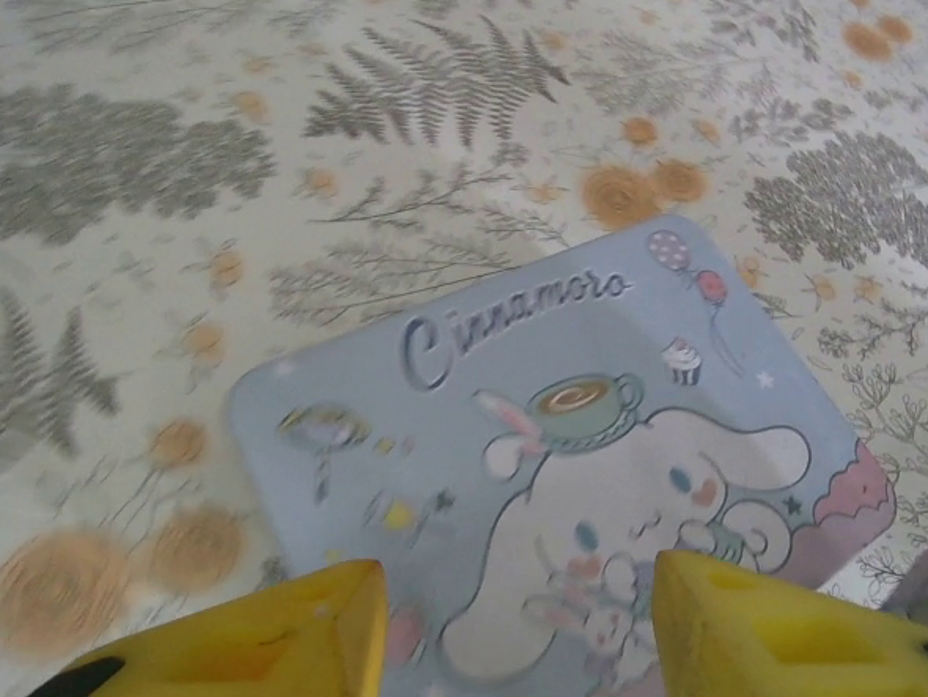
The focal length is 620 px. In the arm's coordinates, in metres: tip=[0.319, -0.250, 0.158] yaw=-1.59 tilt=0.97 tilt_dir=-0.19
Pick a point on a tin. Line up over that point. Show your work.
Tin: at (521, 455)
Going straight down, the gripper lands at: (455, 627)
Offset right in the image ≈ 0.017 m
Offset up in the image ≈ 0.045 m
Image right, in the arm's axes = (cos(yaw), sin(yaw)) = (cos(-1.59), sin(-1.59)) = (-0.019, -1.000)
Image up, in the arm's axes = (-sin(yaw), cos(yaw)) = (1.000, -0.019)
Move = offset right × image right + offset up × image up = 0.017 × (-0.019, -1.000) + 0.045 × (1.000, -0.019) = (0.045, -0.018) m
New position = tip + move = (0.319, -0.250) + (0.045, -0.018) = (0.364, -0.268) m
Distance to move = √(0.045² + (-0.018)²) = 0.048 m
Lined up before moving (within 0.02 m)? 0.048 ≥ 0.02, so no
